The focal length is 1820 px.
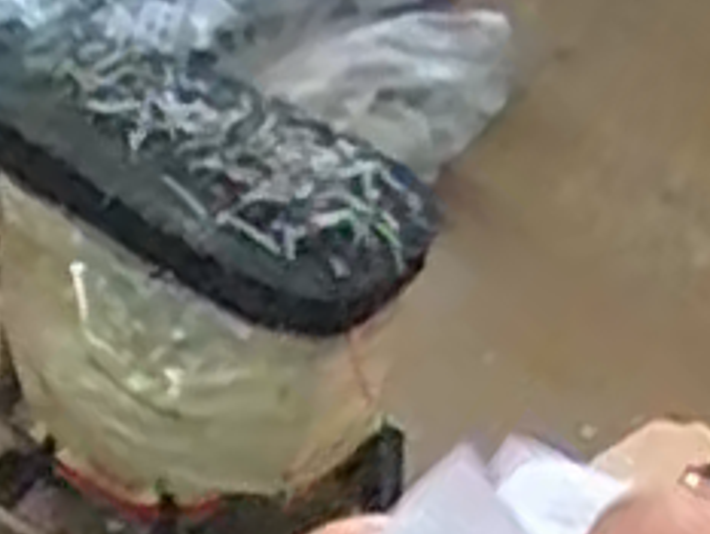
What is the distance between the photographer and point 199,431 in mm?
370

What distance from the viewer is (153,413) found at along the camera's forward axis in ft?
1.210

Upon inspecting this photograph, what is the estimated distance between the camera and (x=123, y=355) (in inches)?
14.58

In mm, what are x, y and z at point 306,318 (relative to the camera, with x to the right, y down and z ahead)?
(-9, 10, 349)

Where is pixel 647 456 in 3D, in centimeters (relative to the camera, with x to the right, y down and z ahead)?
(7.8, 5.1, 50.8)

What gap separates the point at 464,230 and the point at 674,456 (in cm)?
10.3

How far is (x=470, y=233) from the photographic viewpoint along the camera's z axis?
574mm

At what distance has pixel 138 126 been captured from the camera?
370mm

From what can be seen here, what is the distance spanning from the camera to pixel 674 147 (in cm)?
67.8

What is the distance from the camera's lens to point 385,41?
1.780 ft

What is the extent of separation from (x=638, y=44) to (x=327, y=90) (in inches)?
8.42

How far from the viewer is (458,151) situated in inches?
22.43

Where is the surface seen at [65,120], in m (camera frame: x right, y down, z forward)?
(-0.060, -0.030, 0.373)

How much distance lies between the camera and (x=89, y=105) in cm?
37.7

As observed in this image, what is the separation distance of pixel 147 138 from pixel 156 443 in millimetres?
63
